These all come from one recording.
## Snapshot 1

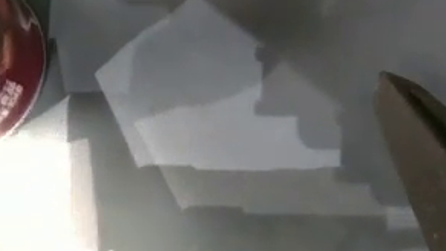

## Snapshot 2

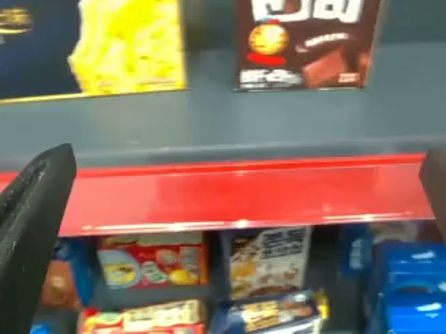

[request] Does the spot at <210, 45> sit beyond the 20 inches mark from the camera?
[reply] no
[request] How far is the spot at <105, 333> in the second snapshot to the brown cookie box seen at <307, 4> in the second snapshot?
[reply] 14.1 inches
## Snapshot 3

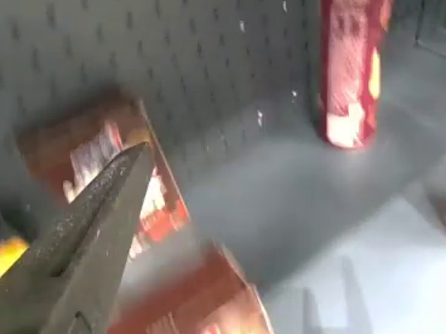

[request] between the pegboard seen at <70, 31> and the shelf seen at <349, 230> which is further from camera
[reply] the shelf
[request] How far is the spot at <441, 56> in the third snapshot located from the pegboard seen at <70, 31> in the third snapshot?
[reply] 19.1 inches
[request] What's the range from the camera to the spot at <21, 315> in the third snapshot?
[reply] 2.8 inches
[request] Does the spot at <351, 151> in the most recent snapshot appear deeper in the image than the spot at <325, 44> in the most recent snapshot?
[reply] yes
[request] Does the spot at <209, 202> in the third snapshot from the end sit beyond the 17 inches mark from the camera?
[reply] no
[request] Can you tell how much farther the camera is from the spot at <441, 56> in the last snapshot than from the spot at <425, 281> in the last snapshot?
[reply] 8.2 inches
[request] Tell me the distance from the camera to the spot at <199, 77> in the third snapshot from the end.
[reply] 7.5 inches
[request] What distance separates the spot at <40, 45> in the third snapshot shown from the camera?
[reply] 10.4 inches
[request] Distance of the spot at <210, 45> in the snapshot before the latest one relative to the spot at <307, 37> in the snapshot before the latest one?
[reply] 3.4 inches
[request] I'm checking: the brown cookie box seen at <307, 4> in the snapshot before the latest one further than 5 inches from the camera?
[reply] yes
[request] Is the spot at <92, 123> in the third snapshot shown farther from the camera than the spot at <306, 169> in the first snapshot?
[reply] yes
